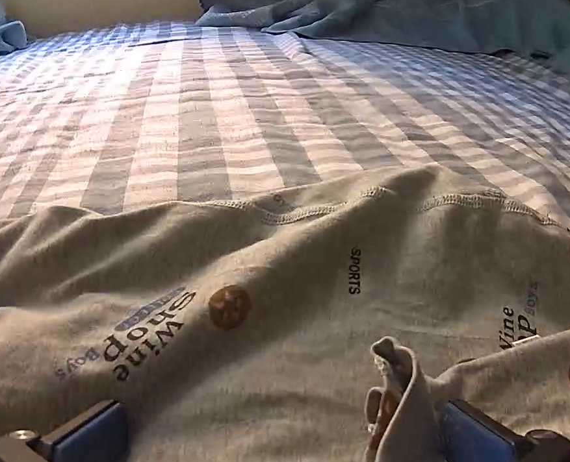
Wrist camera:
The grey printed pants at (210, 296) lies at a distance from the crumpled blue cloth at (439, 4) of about 1161 mm.
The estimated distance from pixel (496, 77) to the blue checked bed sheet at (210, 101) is 475 mm.
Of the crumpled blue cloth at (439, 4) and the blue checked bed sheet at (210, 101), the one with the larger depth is the crumpled blue cloth.
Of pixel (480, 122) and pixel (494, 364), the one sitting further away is pixel (480, 122).
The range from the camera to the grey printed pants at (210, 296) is 167 mm.
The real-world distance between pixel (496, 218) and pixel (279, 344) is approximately 118 mm.
